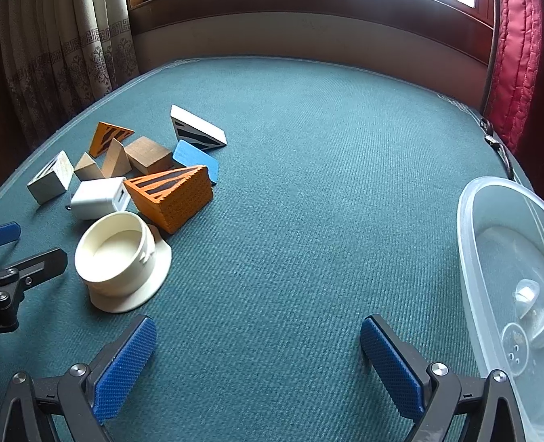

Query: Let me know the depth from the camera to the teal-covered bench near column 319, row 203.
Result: ~16.9 cm.
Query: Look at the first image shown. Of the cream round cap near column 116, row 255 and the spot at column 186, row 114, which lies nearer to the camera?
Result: The cream round cap near column 116, row 255.
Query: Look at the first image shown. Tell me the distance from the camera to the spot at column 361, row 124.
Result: ~25.4 cm.
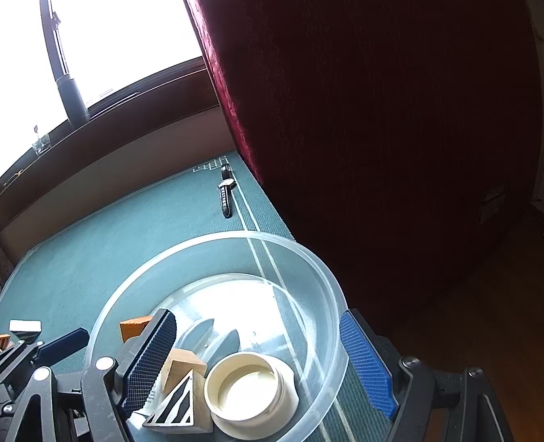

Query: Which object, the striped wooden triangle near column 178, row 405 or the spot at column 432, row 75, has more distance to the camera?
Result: The spot at column 432, row 75.
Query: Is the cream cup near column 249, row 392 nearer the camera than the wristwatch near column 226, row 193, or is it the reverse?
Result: The cream cup.
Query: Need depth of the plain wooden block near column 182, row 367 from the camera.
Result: ~14.1 cm.
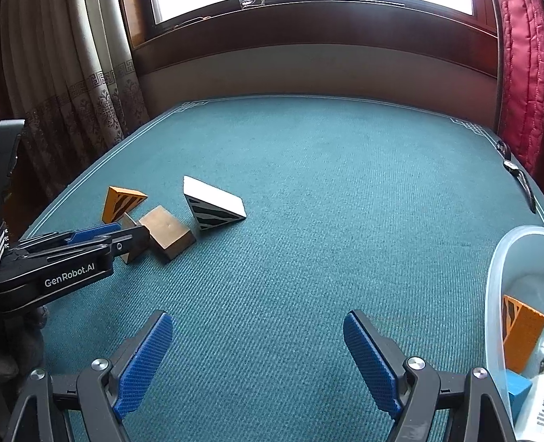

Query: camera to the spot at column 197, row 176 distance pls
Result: ~28.3 cm.
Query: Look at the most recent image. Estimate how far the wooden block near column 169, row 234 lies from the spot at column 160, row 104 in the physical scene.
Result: ~71.5 cm.
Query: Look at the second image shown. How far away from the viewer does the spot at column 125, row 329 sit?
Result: ~18.1 cm.
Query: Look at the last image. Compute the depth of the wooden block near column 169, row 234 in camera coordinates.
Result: ~19.1 cm.
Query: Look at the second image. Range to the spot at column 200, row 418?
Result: ~11.3 cm.
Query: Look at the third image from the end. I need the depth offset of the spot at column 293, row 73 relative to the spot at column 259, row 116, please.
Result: ~12.6 cm.
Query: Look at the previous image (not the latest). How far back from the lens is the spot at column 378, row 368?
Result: ~7.0 cm.
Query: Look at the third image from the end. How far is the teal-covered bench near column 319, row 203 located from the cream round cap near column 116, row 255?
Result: ~13.6 cm.
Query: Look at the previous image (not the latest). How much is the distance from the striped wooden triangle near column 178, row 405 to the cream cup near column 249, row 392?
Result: ~4.8 cm.
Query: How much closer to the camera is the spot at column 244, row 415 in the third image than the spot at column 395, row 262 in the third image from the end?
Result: 3.6 cm.
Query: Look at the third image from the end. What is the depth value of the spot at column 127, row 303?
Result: ~11.6 cm.
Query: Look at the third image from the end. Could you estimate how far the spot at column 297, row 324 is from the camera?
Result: ~11.4 cm.
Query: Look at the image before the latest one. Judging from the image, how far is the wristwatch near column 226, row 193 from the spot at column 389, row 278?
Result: ~53.8 cm.
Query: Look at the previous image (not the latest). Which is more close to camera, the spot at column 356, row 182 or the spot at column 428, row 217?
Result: The spot at column 356, row 182.
